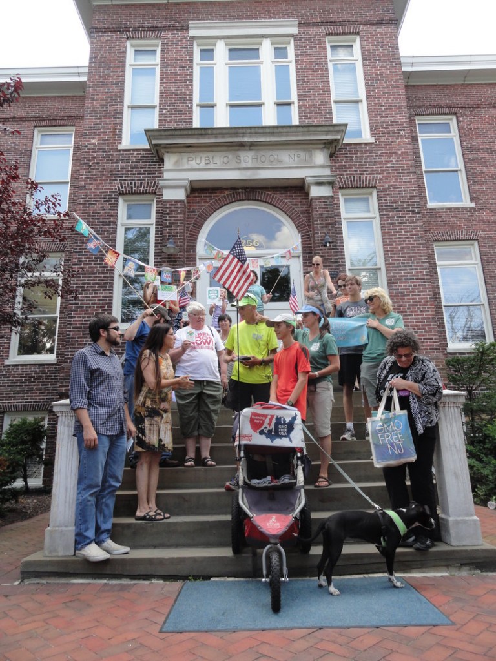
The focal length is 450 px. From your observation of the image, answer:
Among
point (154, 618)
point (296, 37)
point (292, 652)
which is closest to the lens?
point (292, 652)

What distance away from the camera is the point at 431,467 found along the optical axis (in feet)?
13.4

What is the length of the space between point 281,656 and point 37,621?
175cm

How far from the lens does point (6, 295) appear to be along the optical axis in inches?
309

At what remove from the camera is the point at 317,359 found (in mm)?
5043

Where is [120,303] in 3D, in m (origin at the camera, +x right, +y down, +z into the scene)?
(-2.77, -0.58, 9.77)

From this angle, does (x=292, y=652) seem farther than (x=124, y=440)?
No

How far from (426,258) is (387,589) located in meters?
7.83

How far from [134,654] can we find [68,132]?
1309 centimetres

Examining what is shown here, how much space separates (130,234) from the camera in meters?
10.2

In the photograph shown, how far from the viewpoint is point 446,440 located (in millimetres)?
4285

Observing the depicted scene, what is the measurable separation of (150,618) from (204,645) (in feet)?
1.80

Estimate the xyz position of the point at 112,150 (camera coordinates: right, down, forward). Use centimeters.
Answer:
(-316, -418, 1045)

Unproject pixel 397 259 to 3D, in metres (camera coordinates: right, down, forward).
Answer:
(3.26, -1.56, 9.82)

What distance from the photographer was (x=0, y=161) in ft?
22.4

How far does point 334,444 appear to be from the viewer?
5410 millimetres

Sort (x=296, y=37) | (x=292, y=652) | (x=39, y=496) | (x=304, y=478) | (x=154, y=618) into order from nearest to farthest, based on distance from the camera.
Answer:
(x=292, y=652)
(x=154, y=618)
(x=304, y=478)
(x=39, y=496)
(x=296, y=37)

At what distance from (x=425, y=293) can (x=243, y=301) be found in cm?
594

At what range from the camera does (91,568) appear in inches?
153

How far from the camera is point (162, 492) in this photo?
466cm

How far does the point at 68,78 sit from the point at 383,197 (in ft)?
29.5

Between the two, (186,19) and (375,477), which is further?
(186,19)
